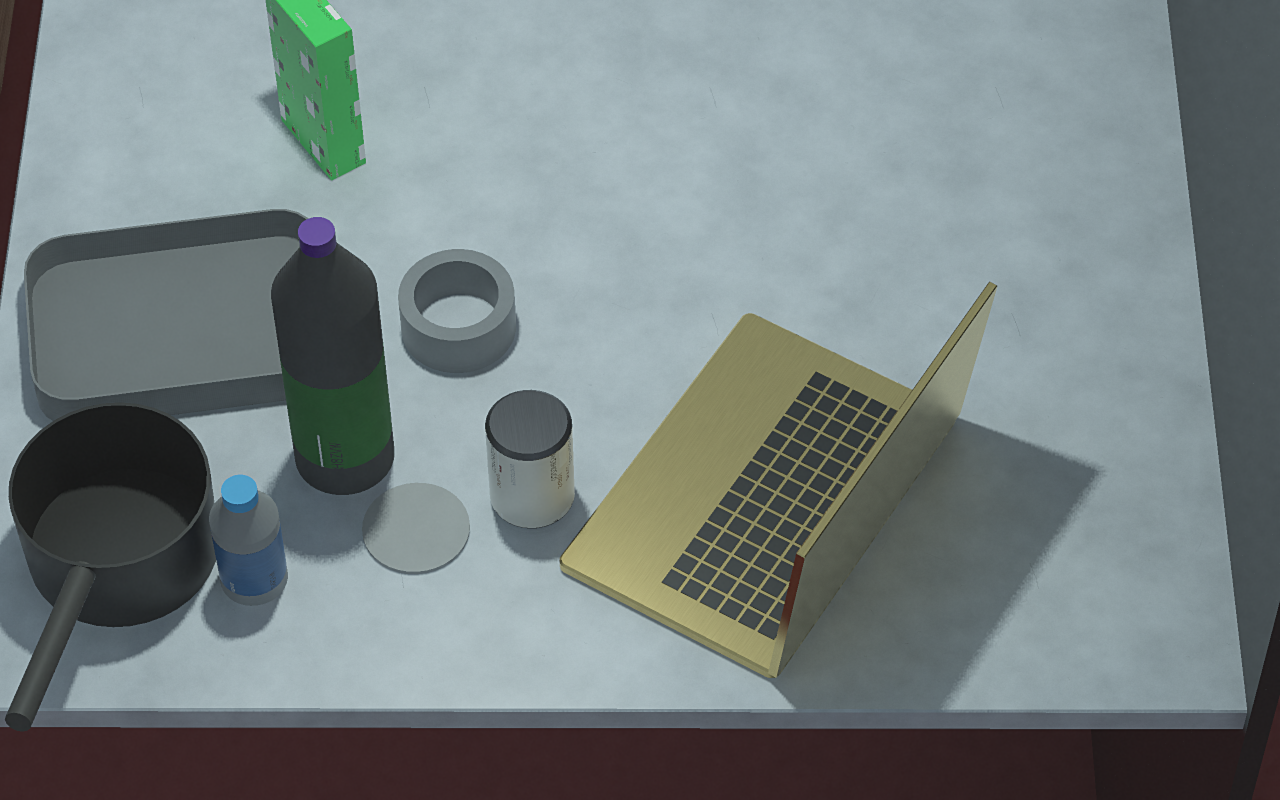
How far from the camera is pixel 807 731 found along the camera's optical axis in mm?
4005

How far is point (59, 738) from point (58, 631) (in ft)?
3.893

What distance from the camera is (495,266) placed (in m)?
3.148

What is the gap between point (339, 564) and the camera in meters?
3.017

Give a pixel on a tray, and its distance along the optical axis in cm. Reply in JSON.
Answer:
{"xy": [159, 314], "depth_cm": 317.5}

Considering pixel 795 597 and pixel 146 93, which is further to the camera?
pixel 146 93

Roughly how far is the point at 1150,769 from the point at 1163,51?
0.720 meters

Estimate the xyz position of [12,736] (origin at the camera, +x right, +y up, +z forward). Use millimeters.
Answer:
(-717, -385, 4007)

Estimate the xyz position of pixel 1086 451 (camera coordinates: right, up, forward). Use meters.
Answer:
(0.393, -0.045, 3.083)

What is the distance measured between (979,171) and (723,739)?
0.968m

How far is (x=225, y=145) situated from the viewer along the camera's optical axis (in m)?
3.298

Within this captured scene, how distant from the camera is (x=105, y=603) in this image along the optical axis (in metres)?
2.949

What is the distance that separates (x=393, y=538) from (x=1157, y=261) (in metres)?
0.752

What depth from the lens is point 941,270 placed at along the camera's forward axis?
10.512ft

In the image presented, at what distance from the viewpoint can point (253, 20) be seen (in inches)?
133.53

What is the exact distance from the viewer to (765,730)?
400.6cm

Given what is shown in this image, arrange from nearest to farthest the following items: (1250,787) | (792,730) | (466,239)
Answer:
(1250,787) → (466,239) → (792,730)

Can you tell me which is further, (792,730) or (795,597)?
(792,730)

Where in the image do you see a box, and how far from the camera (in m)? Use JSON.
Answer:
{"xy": [317, 82], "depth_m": 3.165}
